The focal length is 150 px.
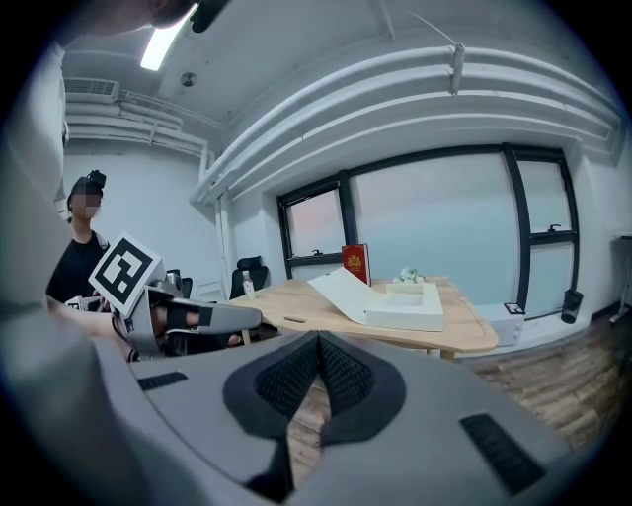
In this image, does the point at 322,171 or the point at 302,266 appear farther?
the point at 302,266

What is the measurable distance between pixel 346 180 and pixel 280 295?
4.013 feet

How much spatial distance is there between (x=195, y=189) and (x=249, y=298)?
171.3 centimetres

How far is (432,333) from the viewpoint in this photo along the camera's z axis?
13.30 inches

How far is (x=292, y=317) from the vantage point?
620 mm

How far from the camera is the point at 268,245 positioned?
1.694 m

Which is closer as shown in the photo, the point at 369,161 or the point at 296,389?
the point at 296,389

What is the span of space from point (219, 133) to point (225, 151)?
4.383ft

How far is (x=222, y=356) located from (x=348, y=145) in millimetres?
1477

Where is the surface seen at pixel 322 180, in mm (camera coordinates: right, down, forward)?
(52, -823, 1533)

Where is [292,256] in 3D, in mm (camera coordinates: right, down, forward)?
(-319, 13, 1895)

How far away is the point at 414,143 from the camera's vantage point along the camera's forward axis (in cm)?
95.9

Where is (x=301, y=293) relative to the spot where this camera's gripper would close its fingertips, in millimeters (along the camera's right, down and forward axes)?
(-100, 199, 873)

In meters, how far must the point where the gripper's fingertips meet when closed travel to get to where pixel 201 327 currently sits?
0.108

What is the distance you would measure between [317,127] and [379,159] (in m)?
0.652

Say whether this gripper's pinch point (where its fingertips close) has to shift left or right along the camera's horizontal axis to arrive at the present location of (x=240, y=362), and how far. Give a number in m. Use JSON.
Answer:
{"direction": "left", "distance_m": 0.030}

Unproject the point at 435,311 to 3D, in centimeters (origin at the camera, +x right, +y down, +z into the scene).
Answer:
(33.9, 16.2, 34.8)

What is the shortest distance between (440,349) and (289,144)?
1.669 m

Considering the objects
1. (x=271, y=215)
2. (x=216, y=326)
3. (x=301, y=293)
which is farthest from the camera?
(x=271, y=215)

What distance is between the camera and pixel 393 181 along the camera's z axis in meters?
1.245

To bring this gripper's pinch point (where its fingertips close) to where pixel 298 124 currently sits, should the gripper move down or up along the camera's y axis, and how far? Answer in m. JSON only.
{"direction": "up", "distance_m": 1.059}

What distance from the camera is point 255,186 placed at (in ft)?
5.543

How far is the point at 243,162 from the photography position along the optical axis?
1267 millimetres

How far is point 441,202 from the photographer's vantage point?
1.052 meters

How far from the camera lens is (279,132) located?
1004 millimetres

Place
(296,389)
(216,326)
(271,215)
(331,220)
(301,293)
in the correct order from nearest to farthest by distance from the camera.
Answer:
(296,389) → (216,326) → (301,293) → (331,220) → (271,215)

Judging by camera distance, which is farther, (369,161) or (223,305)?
(369,161)
